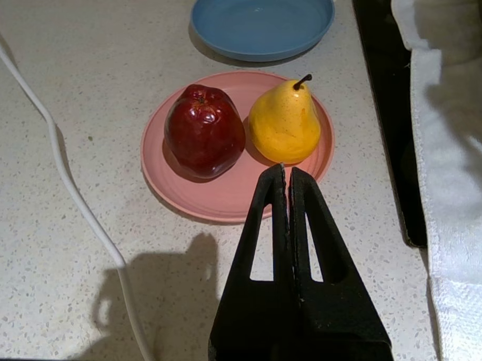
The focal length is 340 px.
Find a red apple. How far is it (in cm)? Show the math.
Position in the image: (203, 131)
Edges: (181, 93), (226, 170)
Apparent span = √((226 − 181)² + (170 − 93)²) = 89 px
Actual span ≈ 7.8 cm
Distance from the camera = focal length × actual span ÷ apparent span = 340 × 7.8 ÷ 89 = 29.8 cm
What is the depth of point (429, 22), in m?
0.449
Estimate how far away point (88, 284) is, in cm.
29.4
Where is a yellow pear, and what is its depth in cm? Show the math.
Position in the image: (285, 123)
Edges: (249, 129), (318, 116)
Apparent span = √((318 − 249)² + (129 − 116)²) = 70 px
Actual span ≈ 6.4 cm
Distance from the camera = focal length × actual span ÷ apparent span = 340 × 6.4 ÷ 70 = 31.1 cm
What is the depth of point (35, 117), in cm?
40.2
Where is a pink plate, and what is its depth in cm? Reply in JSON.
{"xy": [227, 194], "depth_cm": 32.8}
